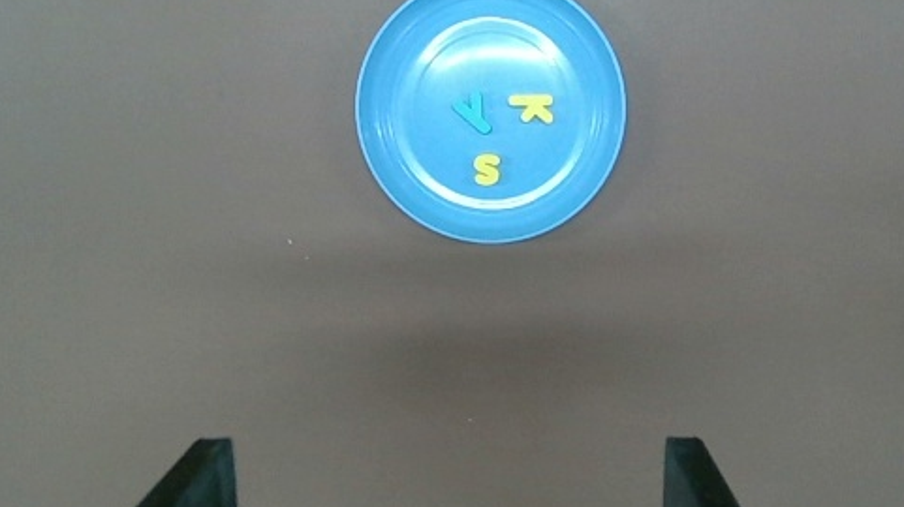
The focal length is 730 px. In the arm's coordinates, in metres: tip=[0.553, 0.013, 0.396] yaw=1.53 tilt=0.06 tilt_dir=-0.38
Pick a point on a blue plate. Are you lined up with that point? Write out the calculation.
Blue plate: at (491, 107)
Spot straight below the gripper: (495, 186)
Gap right in the image ≈ -0.001 m
Gap up in the image ≈ 0.060 m
Image right, in the arm's axes = (cos(yaw), sin(yaw)) = (cos(1.53), sin(1.53)) = (0.041, 0.999)
Image up, in the arm's axes = (-sin(yaw), cos(yaw)) = (-0.999, 0.041)
Move = gap right × image right + gap up × image up = -0.001 × (0.041, 0.999) + 0.060 × (-0.999, 0.041) = (-0.060, 0.001) m
New position = tip + move = (0.553, 0.013) + (-0.060, 0.001) = (0.493, 0.014) m
Distance to move = √((-0.060)² + 0.001²) = 0.060 m
Lined up (within 0.02 m)? 0.060 ≥ 0.02, so no
